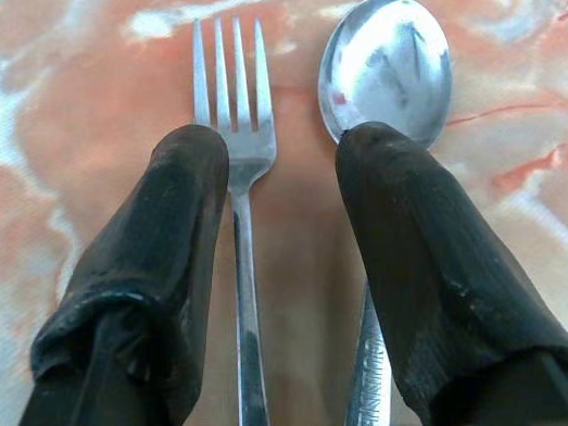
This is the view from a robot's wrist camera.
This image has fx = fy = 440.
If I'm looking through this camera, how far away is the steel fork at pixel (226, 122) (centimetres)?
13.1 centimetres
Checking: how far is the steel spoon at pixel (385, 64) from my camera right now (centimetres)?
12.3 centimetres
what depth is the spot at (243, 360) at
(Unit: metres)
0.102 metres
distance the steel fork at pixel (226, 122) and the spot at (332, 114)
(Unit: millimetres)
32 millimetres
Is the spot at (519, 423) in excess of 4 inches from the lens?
no
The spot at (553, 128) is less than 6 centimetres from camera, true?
no
